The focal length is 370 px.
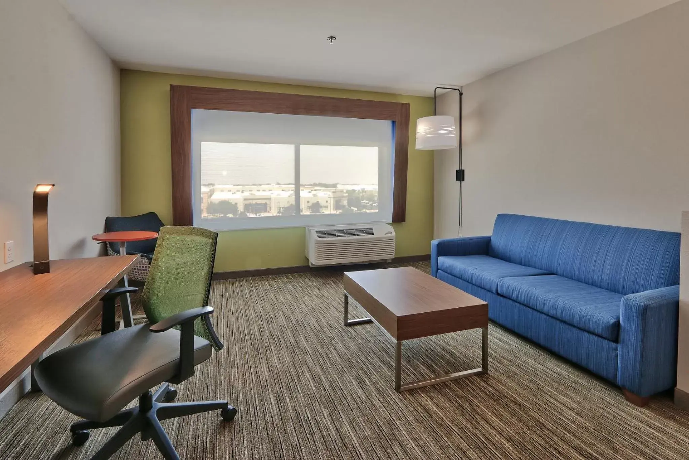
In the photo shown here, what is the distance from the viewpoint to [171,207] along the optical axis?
436 cm

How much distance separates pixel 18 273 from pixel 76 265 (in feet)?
0.84

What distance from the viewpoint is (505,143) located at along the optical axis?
420cm

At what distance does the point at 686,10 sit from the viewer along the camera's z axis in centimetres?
254

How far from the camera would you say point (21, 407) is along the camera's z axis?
1.94 m

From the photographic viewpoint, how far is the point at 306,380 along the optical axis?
2.26m

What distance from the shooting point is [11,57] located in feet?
6.68

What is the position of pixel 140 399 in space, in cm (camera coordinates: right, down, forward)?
(-87, 72, 159)

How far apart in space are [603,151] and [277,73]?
11.0 feet

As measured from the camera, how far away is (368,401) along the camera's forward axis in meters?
2.04

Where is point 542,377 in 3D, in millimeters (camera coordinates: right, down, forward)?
(1209, 900, 2273)

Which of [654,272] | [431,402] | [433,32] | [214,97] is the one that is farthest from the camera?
[214,97]

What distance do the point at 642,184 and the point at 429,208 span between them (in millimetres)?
2874

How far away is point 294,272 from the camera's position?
493 centimetres

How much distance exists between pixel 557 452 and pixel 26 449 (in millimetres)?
2333

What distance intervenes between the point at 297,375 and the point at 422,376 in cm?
77

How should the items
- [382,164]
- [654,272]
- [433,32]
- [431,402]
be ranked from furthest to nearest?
[382,164] > [433,32] > [654,272] > [431,402]

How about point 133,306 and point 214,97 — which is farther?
point 214,97

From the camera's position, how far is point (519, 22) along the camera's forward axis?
2945mm

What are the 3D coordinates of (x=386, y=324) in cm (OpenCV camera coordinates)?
(26, 58, 230)

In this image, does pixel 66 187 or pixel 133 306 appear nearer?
pixel 66 187

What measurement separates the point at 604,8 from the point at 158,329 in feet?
11.5
